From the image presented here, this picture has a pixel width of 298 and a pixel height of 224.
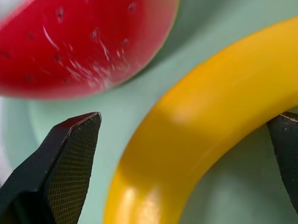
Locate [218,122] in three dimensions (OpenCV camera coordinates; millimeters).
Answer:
(25, 4, 88)

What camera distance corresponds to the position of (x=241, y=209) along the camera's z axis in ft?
0.321

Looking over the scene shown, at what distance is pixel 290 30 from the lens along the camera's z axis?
0.085 meters

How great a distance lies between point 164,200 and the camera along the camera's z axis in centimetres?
9.3

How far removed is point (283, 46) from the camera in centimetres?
8.4

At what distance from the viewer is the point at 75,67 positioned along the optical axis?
110mm

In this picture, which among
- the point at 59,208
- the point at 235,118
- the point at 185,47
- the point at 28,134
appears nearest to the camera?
the point at 59,208

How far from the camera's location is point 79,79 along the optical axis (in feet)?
0.389

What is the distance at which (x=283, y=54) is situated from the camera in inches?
3.29

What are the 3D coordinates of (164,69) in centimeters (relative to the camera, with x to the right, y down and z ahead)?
(0.9, -2.3, 13.5)

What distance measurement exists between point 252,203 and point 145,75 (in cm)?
8.3

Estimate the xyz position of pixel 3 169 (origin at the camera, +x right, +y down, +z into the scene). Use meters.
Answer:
(-0.110, 0.043, 0.190)

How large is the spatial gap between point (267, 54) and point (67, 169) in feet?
0.251

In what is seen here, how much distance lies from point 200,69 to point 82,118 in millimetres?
49

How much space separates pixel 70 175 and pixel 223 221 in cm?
6.6

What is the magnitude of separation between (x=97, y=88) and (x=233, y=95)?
0.073 meters

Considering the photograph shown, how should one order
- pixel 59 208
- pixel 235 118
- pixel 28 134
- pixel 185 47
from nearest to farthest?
pixel 59 208
pixel 235 118
pixel 185 47
pixel 28 134

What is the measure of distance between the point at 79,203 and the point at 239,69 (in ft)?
0.233

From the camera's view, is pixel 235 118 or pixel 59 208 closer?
pixel 59 208

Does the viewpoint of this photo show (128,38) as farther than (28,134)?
No

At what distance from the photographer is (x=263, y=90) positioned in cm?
8.4

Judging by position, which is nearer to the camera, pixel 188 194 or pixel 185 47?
pixel 188 194

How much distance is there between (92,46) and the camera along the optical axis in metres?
0.103
